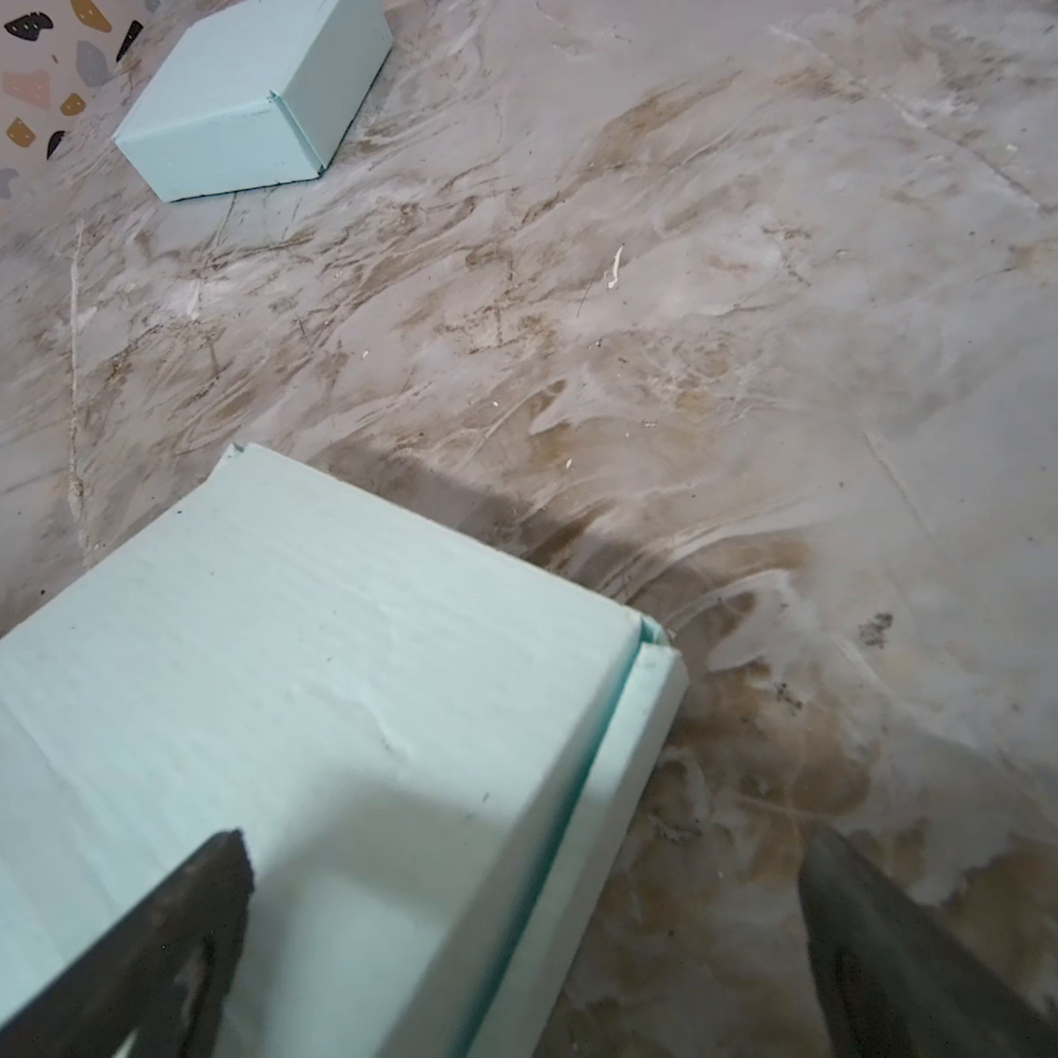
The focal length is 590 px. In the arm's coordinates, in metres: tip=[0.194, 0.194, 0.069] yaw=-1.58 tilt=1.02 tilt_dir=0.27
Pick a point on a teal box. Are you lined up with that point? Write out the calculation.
Teal box: at (242, 115)
Where the gripper would land if it went straight down: (532, 862)
Error right in the image ≈ -0.163 m
Error up in the image ≈ 0.327 m
Image right, in the arm's axes = (cos(yaw), sin(yaw)) = (cos(-1.58), sin(-1.58)) = (-0.009, -1.000)
Image up, in the arm's axes = (-sin(yaw), cos(yaw)) = (1.000, -0.009)
Move = error right × image right + error up × image up = -0.163 × (-0.009, -1.000) + 0.327 × (1.000, -0.009) = (0.328, 0.160) m
Goal = tip + move = (0.194, 0.194) + (0.328, 0.160) = (0.522, 0.354) m
Distance to move = √(0.328² + 0.160²) = 0.365 m
Lined up (within 0.02 m)? 0.365 ≥ 0.02, so no
